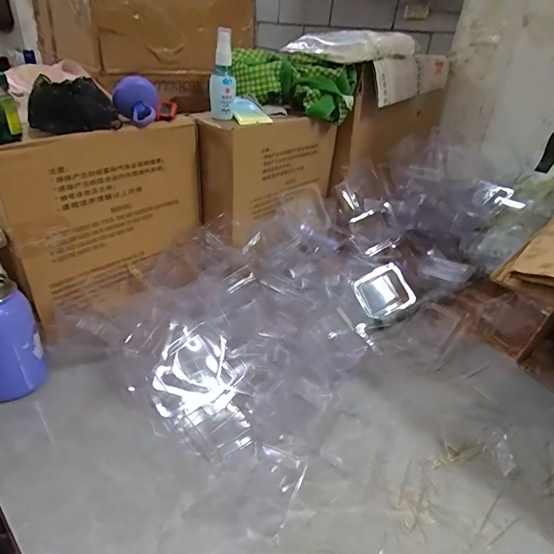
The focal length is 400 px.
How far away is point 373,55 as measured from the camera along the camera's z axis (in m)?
0.678

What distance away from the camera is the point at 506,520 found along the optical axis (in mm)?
388

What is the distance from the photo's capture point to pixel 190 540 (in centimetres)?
35.6

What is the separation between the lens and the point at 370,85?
0.732 meters

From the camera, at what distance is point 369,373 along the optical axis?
21.18 inches

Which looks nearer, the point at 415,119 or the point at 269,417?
the point at 269,417

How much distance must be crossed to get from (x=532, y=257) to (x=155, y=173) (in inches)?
19.63

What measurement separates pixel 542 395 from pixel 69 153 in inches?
27.05

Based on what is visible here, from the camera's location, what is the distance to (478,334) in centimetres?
62.1

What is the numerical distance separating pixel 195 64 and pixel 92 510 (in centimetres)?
78.4

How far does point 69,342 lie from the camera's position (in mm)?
518

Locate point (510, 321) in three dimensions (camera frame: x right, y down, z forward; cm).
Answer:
(38.5, 7.4, 65.7)

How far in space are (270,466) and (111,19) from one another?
2.425 feet

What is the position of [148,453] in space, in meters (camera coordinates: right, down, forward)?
(-0.137, 0.188, 0.423)

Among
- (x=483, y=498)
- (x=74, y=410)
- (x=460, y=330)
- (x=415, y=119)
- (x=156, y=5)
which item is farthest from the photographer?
(x=415, y=119)

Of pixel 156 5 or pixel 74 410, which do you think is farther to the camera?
pixel 156 5

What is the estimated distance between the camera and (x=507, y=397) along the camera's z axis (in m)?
0.535

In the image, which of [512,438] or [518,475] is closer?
[518,475]

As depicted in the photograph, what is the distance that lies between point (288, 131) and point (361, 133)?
19.1 centimetres

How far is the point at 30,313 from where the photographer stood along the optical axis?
0.458 metres

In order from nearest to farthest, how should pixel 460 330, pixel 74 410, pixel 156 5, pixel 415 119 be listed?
pixel 74 410
pixel 460 330
pixel 156 5
pixel 415 119

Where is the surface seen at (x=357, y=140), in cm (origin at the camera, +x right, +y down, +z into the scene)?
(16.0, -27.1, 79.0)

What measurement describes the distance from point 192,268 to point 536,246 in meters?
0.496
